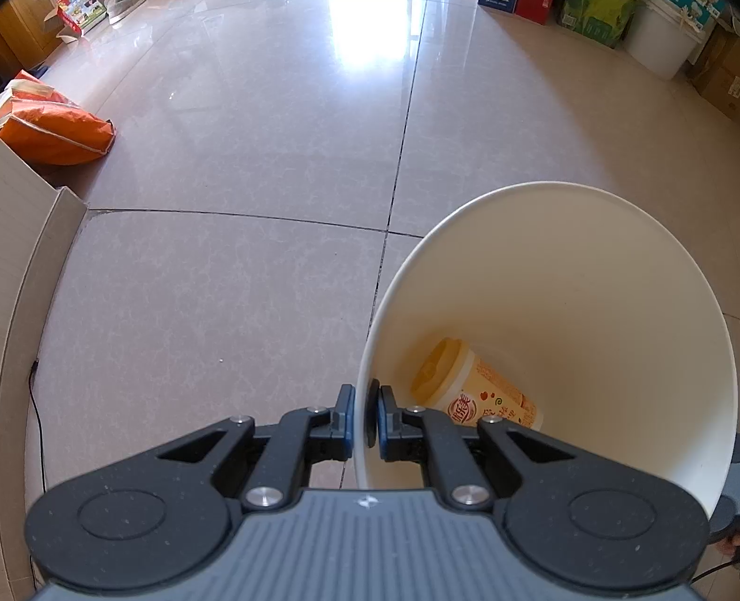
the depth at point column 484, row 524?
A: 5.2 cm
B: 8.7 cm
A: 5.2 cm
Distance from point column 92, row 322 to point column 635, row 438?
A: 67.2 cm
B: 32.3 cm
A: 67.2 cm
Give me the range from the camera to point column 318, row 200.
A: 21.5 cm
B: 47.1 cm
B: 47.1 cm
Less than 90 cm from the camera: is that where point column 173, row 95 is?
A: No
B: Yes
B: Yes
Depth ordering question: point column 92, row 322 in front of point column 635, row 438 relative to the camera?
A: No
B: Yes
A: No
